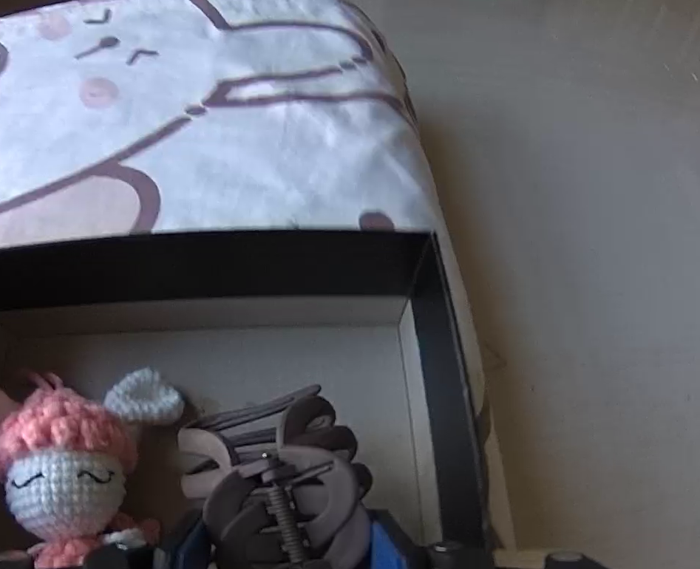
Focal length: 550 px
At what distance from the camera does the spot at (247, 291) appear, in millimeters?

Estimated at 229 millimeters.

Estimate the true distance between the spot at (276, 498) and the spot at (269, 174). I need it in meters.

Around 0.225 meters.

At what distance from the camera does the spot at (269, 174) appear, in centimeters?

Maybe 31.5 centimeters.

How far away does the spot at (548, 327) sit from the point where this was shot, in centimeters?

I'd say 48.9 centimeters.

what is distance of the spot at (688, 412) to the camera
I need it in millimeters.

That's 459 millimeters.

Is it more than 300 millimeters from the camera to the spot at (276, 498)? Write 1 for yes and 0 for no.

0

